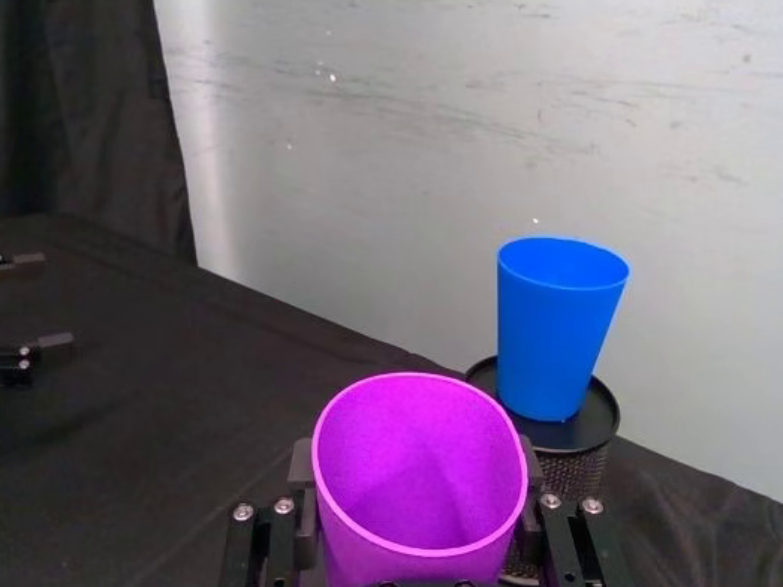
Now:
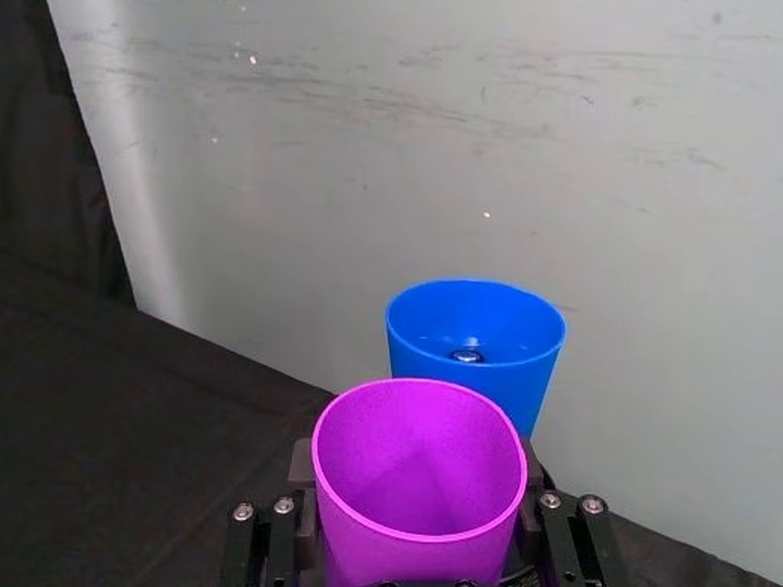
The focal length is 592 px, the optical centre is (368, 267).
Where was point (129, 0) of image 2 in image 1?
[223, 21]
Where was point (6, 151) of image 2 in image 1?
[108, 147]
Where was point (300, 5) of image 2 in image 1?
[380, 32]
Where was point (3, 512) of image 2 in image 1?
[155, 418]
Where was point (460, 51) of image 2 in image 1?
[521, 77]
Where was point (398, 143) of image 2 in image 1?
[460, 154]
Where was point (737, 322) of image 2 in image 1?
[756, 322]
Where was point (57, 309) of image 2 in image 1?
[167, 277]
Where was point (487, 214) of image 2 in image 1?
[535, 220]
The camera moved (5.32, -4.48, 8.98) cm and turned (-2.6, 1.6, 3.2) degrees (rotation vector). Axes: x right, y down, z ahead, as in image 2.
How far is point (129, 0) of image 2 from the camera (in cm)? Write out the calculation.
Match in image 1: (223, 21)
Lens distortion: small
With the camera's turn undone = (223, 21) rotated by (2.6, -1.6, -3.2) degrees = (188, -4)
Shift in x = 188 - 129 = 59 px
Pixels from centre = 188 - 368 = -180 px
Depth = (focal length * move right - pixels from centre * move ahead) / shift = (592 * 5.32 - (-180) * 8.98) / 59 = (3149.44 - (-1616.4)) / 59 = 4765.84 / 59 = 80.8 cm
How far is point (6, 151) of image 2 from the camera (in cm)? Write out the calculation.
Match in image 1: (108, 147)
Lens distortion: small
With the camera's turn undone = (108, 147) rotated by (2.6, -1.6, -3.2) degrees = (78, 133)
Shift in x = 78 - 6 = 72 px
Pixels from centre = 78 - 368 = -290 px
Depth = (focal length * move right - pixels from centre * move ahead) / shift = (592 * 5.32 - (-290) * 8.98) / 72 = (3149.44 - (-2604.2)) / 72 = 5753.64 / 72 = 79.9 cm
